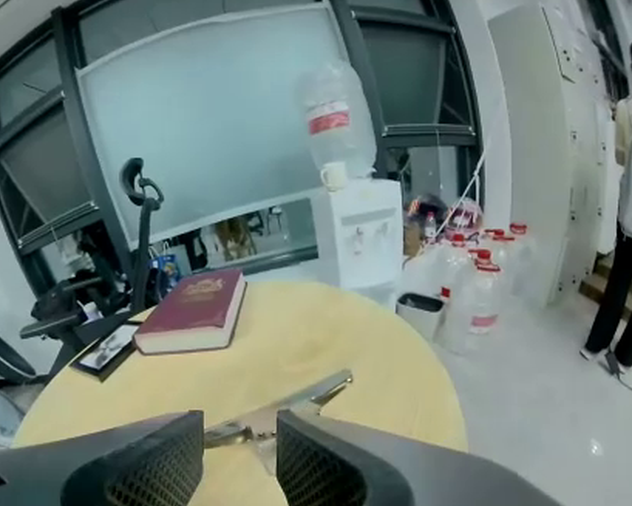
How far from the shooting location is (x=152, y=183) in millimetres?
802

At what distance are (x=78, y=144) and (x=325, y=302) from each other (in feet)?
5.214

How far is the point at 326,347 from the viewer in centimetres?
27.5

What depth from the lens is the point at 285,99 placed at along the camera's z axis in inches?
51.06

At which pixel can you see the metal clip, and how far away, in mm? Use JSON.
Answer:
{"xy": [319, 395], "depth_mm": 200}

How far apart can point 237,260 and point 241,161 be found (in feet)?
2.135

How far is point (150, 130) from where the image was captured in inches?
42.95

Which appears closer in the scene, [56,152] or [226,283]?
[226,283]

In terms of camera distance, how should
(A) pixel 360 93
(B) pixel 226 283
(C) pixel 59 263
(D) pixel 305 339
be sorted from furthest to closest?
(C) pixel 59 263 > (A) pixel 360 93 > (B) pixel 226 283 > (D) pixel 305 339

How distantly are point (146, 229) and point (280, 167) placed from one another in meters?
0.915

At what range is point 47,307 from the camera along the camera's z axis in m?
0.821

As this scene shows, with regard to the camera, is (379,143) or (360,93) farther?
(379,143)

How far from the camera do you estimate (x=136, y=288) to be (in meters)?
0.682

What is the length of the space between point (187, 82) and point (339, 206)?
1131mm

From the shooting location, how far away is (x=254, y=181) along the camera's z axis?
4.492 feet

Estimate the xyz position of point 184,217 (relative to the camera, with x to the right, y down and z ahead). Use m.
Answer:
(-0.777, -0.243, 1.286)

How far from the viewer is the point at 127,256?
44.82 inches

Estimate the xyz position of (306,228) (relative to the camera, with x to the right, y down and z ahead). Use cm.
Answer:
(-6.0, -17.0, 165.3)
